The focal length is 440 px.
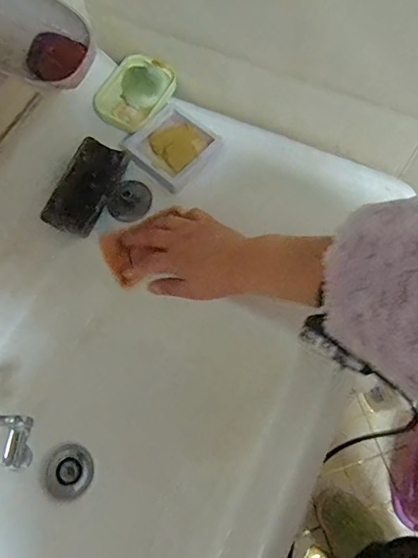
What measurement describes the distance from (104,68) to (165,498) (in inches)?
20.98

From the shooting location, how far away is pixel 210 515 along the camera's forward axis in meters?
0.472

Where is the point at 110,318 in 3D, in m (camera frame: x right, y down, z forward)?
(-0.121, 0.048, 0.544)

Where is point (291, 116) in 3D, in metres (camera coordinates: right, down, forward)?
(0.101, -0.200, 0.548)

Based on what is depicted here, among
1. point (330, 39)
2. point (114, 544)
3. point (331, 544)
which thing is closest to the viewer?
point (330, 39)

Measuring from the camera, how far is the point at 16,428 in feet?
1.202

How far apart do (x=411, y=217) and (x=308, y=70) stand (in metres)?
0.265

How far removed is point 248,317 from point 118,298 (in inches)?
6.35

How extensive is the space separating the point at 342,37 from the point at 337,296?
10.81 inches

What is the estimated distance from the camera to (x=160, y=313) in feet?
1.765

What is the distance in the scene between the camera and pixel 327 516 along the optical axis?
1.123 m

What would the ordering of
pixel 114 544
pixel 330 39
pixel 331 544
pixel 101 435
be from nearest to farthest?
pixel 330 39, pixel 114 544, pixel 101 435, pixel 331 544

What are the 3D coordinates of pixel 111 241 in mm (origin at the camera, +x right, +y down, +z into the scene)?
(-111, -42, 502)

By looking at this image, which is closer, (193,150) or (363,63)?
(363,63)

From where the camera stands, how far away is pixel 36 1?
0.404 m

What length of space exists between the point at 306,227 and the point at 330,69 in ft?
0.558

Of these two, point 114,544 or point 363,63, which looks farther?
point 114,544

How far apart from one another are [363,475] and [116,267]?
0.971 meters

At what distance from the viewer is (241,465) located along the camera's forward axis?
1.584ft

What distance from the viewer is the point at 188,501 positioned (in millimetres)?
488

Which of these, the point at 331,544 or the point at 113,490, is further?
the point at 331,544

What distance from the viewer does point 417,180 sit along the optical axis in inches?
20.66

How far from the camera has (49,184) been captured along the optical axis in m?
0.539
